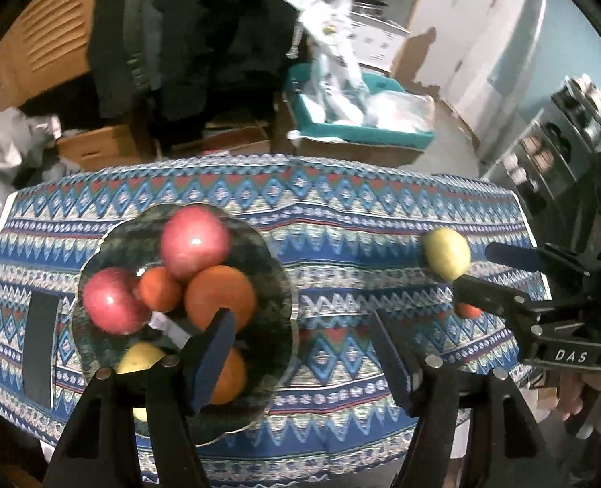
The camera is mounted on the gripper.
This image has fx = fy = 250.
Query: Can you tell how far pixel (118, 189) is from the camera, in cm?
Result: 26.9 cm
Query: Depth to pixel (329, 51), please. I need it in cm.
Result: 38.0 cm
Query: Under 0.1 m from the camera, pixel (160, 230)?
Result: nope
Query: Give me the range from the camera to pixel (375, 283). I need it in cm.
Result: 28.9 cm
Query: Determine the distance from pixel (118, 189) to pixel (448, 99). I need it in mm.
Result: 2097 mm
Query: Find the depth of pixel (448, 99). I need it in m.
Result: 1.422 m
